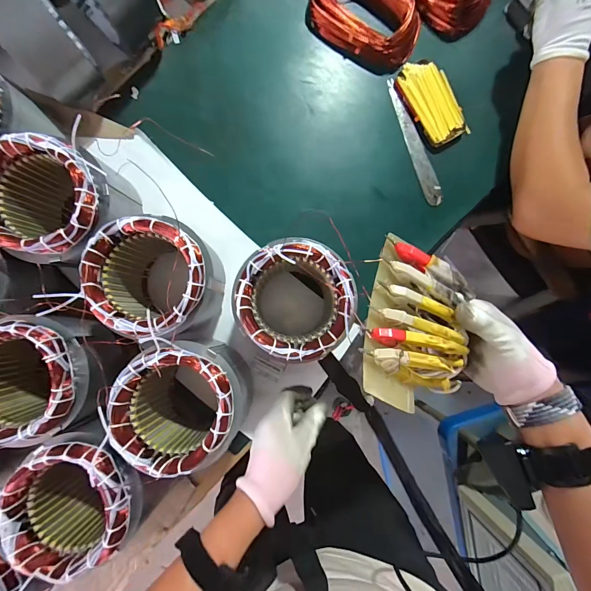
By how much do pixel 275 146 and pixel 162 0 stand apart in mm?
302

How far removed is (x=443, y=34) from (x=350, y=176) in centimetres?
31.9

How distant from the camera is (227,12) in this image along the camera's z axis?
55.7cm

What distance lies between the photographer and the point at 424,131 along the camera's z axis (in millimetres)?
571

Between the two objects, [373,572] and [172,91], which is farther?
[172,91]

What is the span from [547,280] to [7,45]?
1107 mm

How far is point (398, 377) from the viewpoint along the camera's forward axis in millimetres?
326

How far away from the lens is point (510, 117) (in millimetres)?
585

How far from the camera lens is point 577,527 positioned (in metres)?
0.305

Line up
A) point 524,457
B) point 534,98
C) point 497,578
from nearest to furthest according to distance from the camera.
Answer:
point 524,457
point 534,98
point 497,578

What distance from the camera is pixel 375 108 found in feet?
1.878

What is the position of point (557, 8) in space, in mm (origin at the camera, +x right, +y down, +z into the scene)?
(378, -415, 478)

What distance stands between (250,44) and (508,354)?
0.601 m

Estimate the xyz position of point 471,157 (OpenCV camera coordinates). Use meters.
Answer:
(0.310, -0.244, 0.584)

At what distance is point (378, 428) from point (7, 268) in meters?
0.691

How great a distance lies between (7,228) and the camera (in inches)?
15.77

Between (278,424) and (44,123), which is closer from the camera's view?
(278,424)

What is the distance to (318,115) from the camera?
567 mm

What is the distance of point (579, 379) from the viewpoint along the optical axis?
0.866 metres

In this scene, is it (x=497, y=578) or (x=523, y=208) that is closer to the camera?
(x=523, y=208)

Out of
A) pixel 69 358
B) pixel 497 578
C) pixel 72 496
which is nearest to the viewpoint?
pixel 69 358

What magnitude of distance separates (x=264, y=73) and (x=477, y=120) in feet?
1.263

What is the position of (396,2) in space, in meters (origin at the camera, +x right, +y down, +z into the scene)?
(0.168, -0.491, 0.554)
